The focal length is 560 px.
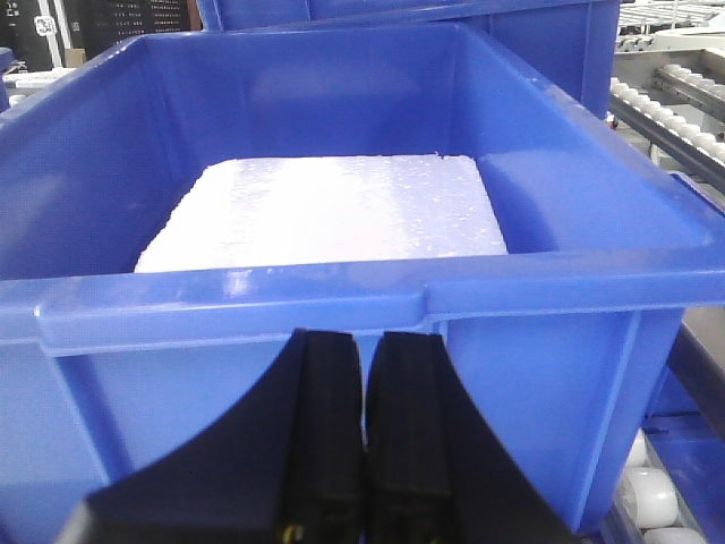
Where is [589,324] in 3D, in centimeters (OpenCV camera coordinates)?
(8.7, 2.9, 20.4)

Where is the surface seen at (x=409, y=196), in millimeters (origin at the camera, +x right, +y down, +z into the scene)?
(48, -39, 441)

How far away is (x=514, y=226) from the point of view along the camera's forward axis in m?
0.40

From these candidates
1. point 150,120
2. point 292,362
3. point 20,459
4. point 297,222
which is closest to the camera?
point 292,362

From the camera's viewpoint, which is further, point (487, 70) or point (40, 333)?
point (487, 70)

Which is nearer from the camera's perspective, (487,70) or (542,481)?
(542,481)

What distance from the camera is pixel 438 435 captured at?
0.283ft

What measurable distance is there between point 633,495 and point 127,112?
0.48 metres

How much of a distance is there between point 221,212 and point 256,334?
26.9 cm

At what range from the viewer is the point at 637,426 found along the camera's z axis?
9.44 inches

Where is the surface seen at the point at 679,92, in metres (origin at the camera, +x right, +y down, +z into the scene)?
(0.591, -0.276, 1.009)

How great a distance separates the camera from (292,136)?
24.70 inches

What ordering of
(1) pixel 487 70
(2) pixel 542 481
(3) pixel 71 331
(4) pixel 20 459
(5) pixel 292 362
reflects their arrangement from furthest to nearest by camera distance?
(1) pixel 487 70, (2) pixel 542 481, (4) pixel 20 459, (3) pixel 71 331, (5) pixel 292 362

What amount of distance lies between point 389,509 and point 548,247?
290 millimetres

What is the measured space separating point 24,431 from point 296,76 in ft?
1.52

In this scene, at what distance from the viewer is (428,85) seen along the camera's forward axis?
599mm

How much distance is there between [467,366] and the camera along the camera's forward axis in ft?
0.70

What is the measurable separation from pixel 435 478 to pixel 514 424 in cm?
17.1

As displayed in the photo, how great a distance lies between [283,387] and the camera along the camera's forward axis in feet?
0.31

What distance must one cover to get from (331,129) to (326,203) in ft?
0.68

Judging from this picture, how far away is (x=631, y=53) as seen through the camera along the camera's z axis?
1.07 metres

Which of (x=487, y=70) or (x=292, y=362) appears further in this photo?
(x=487, y=70)

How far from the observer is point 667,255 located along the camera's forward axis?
7.39 inches
